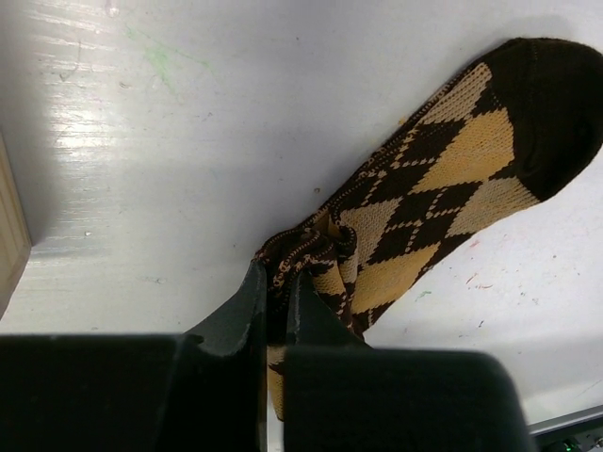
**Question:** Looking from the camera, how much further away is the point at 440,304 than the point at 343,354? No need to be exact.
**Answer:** approx. 19 cm

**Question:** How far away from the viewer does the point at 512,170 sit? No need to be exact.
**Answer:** approx. 16 cm

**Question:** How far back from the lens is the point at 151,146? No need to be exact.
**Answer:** approx. 12 cm

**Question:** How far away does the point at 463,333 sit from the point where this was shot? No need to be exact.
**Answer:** approx. 25 cm

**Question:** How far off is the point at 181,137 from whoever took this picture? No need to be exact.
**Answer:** approx. 12 cm

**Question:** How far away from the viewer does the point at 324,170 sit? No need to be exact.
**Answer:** approx. 15 cm

